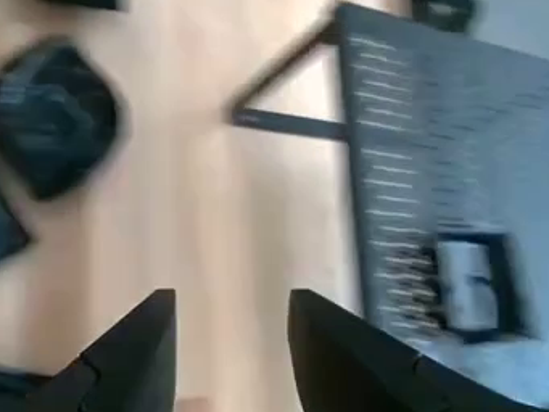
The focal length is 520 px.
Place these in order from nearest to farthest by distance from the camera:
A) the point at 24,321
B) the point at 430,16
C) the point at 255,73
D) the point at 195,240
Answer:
the point at 24,321, the point at 195,240, the point at 255,73, the point at 430,16

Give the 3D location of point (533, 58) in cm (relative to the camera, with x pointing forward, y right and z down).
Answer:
(38.4, 17.1, -9.9)

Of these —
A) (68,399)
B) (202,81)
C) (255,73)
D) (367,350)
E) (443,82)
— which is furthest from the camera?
(255,73)

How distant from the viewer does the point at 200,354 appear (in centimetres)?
34.7

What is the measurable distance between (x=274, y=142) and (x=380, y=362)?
35.6 cm

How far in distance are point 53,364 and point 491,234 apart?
0.263 m

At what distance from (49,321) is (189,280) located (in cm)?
9.8

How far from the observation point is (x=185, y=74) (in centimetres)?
39.1

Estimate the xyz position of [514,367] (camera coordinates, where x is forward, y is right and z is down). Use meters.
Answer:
(0.298, 0.126, 0.086)

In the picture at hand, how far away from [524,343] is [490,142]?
0.383 feet

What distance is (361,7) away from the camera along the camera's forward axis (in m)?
0.300

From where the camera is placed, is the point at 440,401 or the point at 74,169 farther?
the point at 74,169

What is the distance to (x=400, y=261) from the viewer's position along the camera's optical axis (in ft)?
0.891

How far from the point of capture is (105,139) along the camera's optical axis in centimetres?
31.6

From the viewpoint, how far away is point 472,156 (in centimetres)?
32.2

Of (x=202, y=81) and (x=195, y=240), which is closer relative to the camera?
(x=195, y=240)

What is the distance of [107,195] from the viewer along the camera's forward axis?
33.5 cm

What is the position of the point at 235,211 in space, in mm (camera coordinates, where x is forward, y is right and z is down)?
(388, -30, 4)

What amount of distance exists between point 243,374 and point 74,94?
21.9 cm

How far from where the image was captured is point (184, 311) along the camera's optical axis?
348 mm

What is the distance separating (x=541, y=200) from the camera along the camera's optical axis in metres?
0.349

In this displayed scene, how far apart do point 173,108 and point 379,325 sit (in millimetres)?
215

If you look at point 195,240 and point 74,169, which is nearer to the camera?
point 74,169
